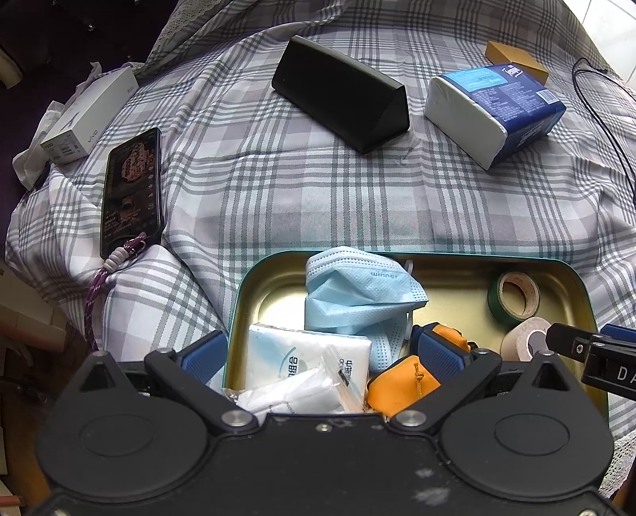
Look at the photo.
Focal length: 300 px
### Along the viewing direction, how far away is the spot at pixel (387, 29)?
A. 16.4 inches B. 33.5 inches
A.

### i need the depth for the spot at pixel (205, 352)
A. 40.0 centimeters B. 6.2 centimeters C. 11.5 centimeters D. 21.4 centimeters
C.

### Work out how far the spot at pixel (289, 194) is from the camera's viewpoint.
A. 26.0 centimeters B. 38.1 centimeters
A.

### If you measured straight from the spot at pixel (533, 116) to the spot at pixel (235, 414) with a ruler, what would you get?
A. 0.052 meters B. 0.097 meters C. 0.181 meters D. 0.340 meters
D.

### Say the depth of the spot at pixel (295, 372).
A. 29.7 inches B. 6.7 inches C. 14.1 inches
B.

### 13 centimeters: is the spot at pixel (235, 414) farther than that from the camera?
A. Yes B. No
B.

